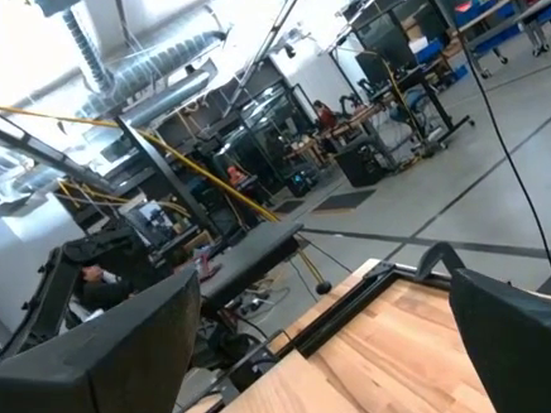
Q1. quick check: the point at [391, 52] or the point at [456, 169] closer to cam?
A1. the point at [456, 169]

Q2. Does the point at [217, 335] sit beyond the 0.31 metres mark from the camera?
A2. yes

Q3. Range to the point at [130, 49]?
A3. 4.58 metres

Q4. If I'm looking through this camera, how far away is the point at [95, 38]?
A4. 3.82 metres

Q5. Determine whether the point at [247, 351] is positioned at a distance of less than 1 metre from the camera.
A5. yes

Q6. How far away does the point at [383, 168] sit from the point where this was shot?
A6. 4.98 metres

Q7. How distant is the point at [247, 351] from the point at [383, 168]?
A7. 4.48 metres

